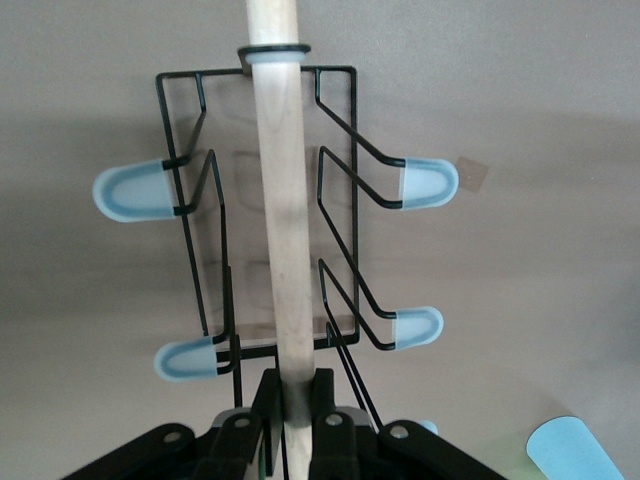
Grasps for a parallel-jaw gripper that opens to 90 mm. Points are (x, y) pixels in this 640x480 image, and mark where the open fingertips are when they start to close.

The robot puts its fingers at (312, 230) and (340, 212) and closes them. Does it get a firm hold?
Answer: No

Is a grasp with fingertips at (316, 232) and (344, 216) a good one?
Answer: No

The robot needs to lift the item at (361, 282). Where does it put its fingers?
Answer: [[334, 263], [361, 249]]

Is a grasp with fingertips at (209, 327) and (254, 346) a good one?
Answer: Yes

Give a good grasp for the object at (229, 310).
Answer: [[208, 284], [244, 281]]

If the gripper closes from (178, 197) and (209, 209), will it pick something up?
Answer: Yes

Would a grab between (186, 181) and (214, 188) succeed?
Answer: Yes

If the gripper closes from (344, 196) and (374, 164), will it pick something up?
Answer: Yes

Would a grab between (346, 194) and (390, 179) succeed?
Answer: Yes

